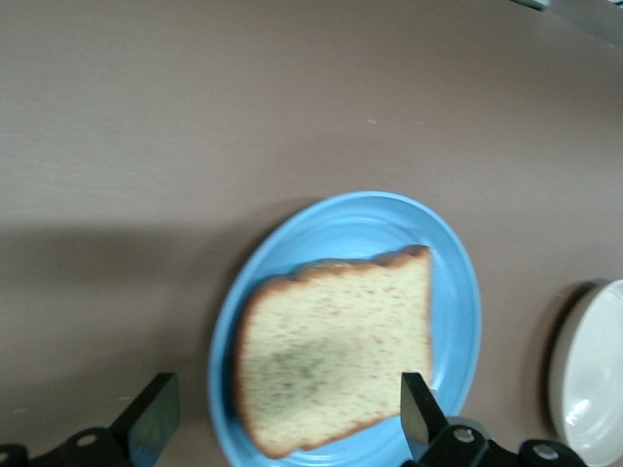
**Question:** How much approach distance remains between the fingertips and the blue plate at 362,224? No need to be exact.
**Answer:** 9 cm or so.

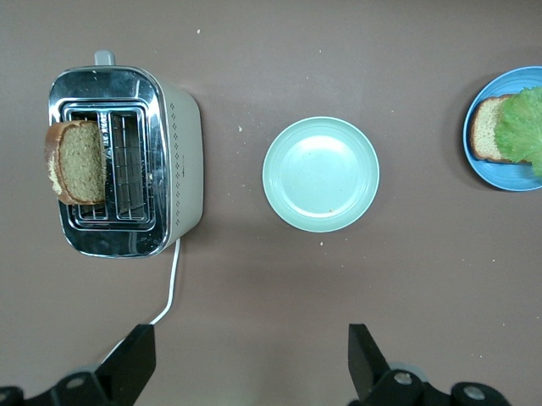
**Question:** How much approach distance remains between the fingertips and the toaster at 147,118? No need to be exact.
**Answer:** 26 cm or so.

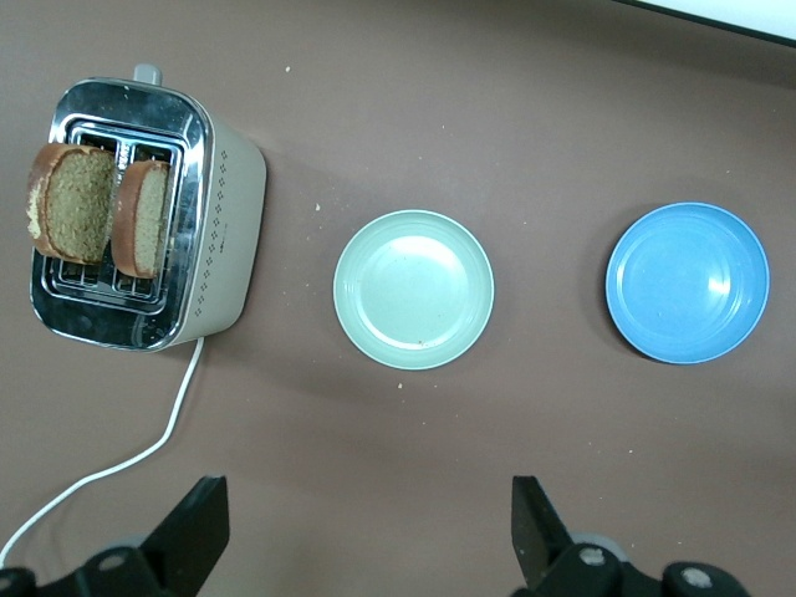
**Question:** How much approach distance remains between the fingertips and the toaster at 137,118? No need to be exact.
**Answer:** 29 cm or so.

